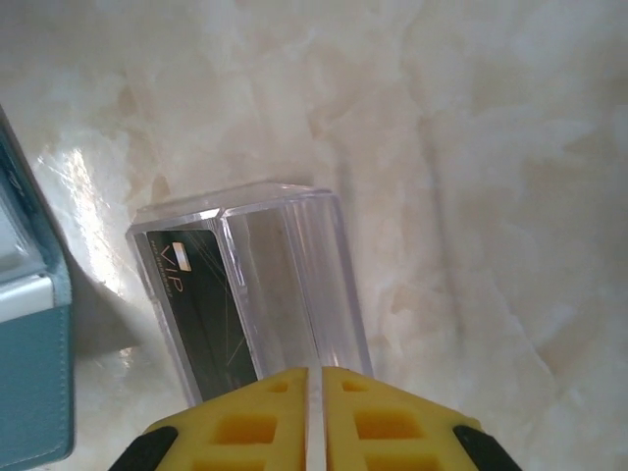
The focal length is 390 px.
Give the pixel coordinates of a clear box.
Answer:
(290, 276)

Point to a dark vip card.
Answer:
[202, 305]

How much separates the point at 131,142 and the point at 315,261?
91 mm

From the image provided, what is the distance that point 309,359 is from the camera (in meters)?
0.180

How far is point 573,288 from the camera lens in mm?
178

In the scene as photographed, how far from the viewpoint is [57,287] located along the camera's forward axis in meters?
0.165

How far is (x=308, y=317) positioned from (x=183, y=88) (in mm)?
110

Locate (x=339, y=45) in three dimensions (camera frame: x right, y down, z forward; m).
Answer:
(0.010, -0.077, 0.151)

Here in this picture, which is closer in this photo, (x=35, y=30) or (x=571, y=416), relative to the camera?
(x=35, y=30)

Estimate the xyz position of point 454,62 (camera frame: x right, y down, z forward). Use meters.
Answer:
(0.057, -0.071, 0.154)

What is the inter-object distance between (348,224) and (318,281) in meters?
0.029

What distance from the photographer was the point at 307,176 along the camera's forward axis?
163 millimetres

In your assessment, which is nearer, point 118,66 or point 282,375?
point 282,375

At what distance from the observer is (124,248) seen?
16.8cm

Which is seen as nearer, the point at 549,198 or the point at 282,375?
the point at 282,375

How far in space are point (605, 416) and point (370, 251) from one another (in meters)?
0.152

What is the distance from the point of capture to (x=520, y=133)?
16.1 centimetres

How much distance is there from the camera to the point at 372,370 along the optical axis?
18.5cm

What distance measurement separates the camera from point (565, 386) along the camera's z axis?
19.1cm
